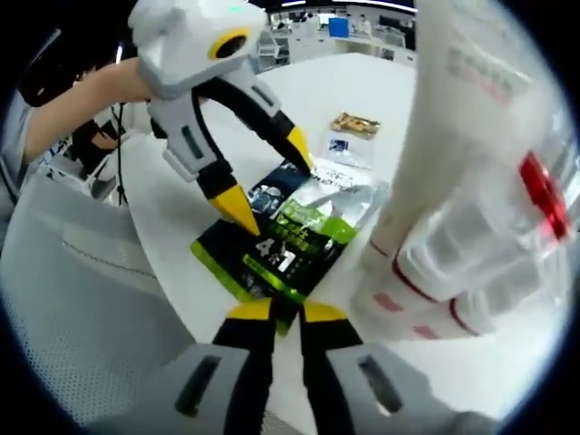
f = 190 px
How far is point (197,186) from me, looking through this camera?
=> Close to 20.3 centimeters.
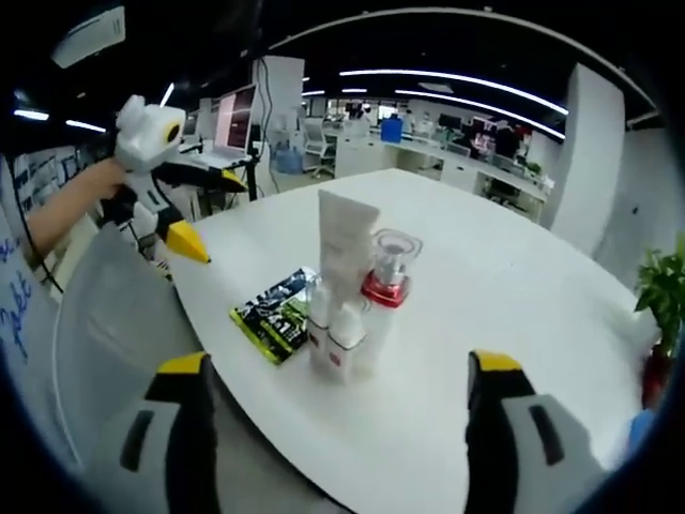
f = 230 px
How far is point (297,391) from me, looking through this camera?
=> Close to 21.2 centimeters.
